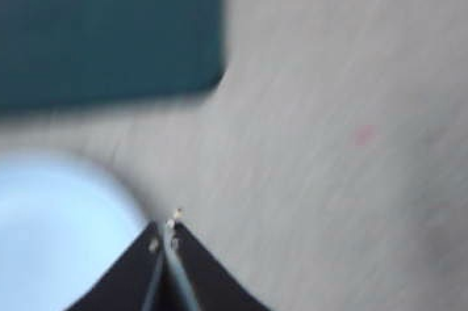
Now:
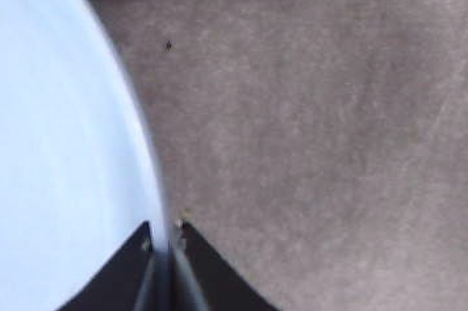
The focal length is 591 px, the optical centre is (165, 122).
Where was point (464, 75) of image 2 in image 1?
[320, 151]
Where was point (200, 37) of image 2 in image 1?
[138, 140]
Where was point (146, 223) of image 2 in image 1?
on the gripper
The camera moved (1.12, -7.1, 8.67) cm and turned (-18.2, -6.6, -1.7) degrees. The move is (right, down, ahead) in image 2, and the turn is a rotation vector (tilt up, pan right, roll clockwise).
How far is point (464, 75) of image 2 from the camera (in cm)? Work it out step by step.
In image 1: (320, 151)
Lens distortion: small
Corrected for the turn = (320, 151) rotated by (18.2, 6.6, 1.7) degrees = (405, -37)
Disparity in y = -37 - 75 = -112 px
Pixels from centre = -37 - 122 = -159 px
Depth = (focal length * move down - pixels from centre * move ahead) / disparity = (591 * (-7.1) - (-159) * 8.67) / (-112) = (-4196.1 - (-1378.53)) / (-112) = -2817.57 / (-112) = 25.2 cm
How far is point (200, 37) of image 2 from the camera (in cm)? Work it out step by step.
In image 1: (138, 140)
Lens distortion: small
Corrected for the turn = (138, 140) rotated by (18.2, 6.6, 1.7) degrees = (209, -53)
Disparity in y = -53 - 37 = -90 px
Pixels from centre = -53 - 122 = -175 px
Depth = (focal length * move down - pixels from centre * move ahead) / disparity = (591 * (-7.1) - (-175) * 8.67) / (-90) = (-4196.1 - (-1517.25)) / (-90) = -2678.85 / (-90) = 29.8 cm
